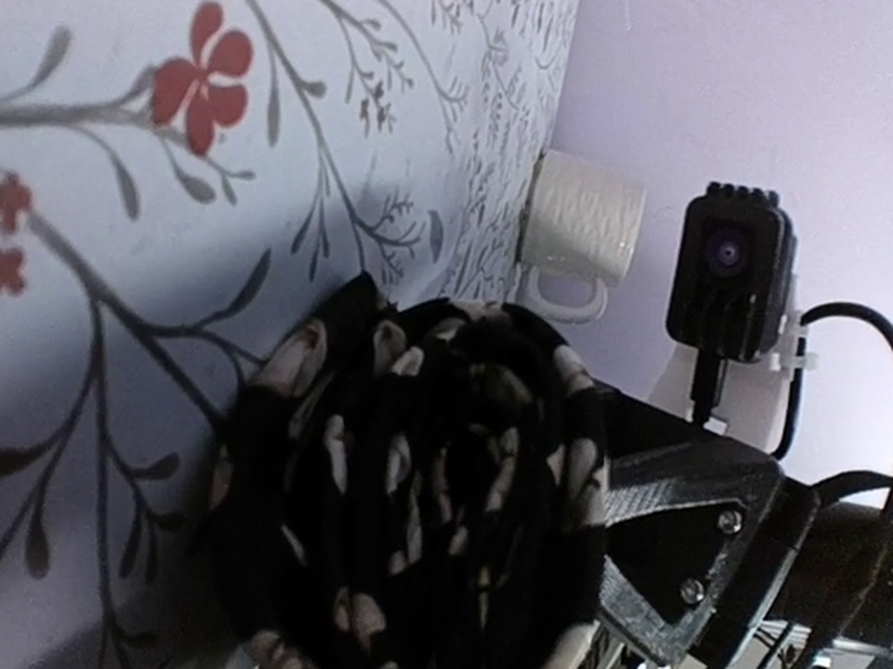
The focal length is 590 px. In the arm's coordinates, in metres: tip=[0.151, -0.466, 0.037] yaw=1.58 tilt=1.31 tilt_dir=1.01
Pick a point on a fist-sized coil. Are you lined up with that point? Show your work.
Fist-sized coil: at (410, 516)
Spot straight below the gripper: (262, 576)
Error right in the picture ≈ 0.014 m
Error up in the picture ≈ 0.023 m
Picture right, in the arm's axes = (cos(yaw), sin(yaw)) = (cos(1.58), sin(1.58)) = (-0.009, 1.000)
Picture up, in the arm's axes = (-sin(yaw), cos(yaw)) = (-1.000, -0.009)
Move = error right × picture right + error up × picture up = 0.014 × (-0.009, 1.000) + 0.023 × (-1.000, -0.009) = (-0.023, 0.014) m
Target = tip + move = (0.151, -0.466) + (-0.023, 0.014) = (0.128, -0.452) m
Length of the move = √((-0.023)² + 0.014²) = 0.027 m
Lined up (within 0.02 m)? 0.027 ≥ 0.02, so no
